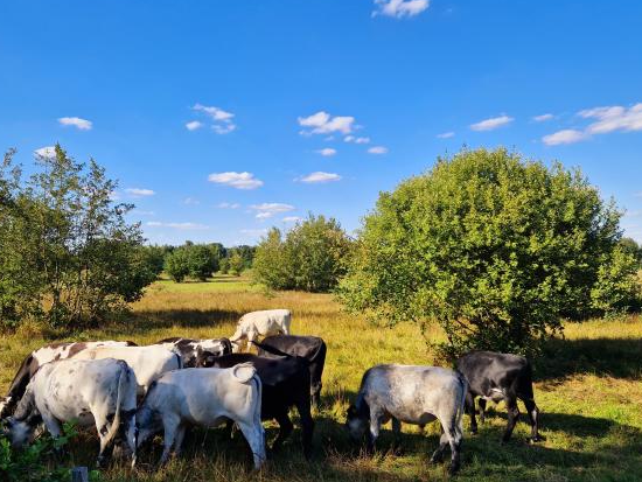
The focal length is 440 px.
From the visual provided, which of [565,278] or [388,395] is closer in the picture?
[388,395]

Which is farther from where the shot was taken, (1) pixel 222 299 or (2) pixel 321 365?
(1) pixel 222 299

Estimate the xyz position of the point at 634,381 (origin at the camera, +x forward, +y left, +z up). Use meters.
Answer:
(12.08, -8.46, -3.79)

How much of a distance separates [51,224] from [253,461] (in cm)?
1415

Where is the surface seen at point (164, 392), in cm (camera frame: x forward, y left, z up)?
(638, 231, -224)

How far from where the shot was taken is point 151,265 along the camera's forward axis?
66.1ft

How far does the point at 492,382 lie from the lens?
8.63m

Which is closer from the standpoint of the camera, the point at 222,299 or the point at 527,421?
the point at 527,421

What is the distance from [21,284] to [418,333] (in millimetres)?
14952

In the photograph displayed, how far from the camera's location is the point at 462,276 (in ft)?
38.5

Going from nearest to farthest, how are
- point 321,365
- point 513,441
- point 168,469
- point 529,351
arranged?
1. point 168,469
2. point 513,441
3. point 321,365
4. point 529,351

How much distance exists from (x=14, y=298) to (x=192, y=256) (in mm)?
50955

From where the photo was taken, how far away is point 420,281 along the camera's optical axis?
12.2 metres

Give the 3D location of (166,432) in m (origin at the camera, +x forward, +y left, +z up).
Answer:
(6.27, 2.24, -2.78)

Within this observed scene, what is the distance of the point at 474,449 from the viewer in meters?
7.39

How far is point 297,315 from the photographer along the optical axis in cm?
2233

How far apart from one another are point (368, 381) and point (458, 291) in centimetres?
506

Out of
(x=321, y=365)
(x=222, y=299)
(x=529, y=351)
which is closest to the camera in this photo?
(x=321, y=365)

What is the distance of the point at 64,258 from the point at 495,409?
1566 centimetres

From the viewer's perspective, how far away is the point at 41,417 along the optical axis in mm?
6619

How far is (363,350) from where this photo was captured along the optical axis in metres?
14.3

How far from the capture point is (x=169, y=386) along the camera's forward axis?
641 centimetres

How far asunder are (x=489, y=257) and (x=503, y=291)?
1.37 metres
